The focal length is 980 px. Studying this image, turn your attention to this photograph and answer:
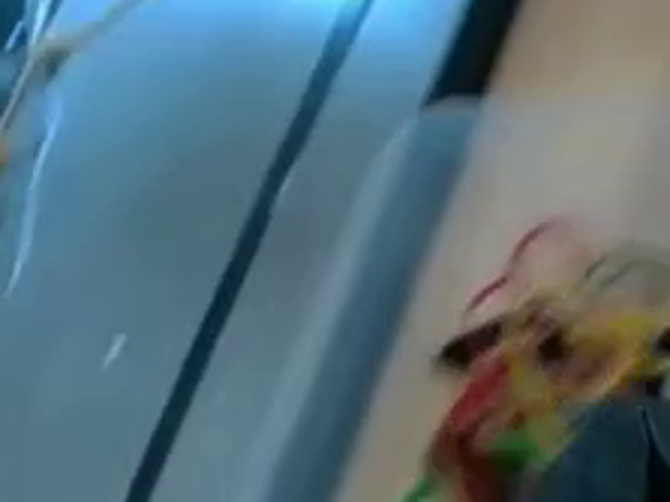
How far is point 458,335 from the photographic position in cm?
41.5

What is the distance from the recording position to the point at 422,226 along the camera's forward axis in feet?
1.504

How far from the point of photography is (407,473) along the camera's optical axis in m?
0.395

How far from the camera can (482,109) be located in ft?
1.563

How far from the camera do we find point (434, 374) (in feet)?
1.353

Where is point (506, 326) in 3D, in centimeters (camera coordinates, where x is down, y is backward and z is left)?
(2.9, -37.2, -6.7)

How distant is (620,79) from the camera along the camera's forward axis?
1.411ft

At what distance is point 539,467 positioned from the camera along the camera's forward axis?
1.097 feet

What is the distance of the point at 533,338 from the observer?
360mm

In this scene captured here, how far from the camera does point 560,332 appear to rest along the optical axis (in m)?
0.356
